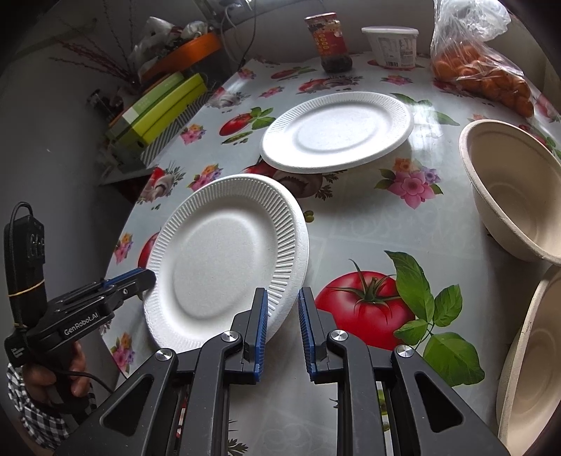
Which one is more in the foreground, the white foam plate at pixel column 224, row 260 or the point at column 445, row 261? the point at column 445, row 261
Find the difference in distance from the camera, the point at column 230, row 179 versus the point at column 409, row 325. 85mm
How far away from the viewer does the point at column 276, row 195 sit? 163mm
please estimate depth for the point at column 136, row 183 831mm
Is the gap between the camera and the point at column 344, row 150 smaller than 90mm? no
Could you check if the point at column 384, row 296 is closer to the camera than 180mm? yes
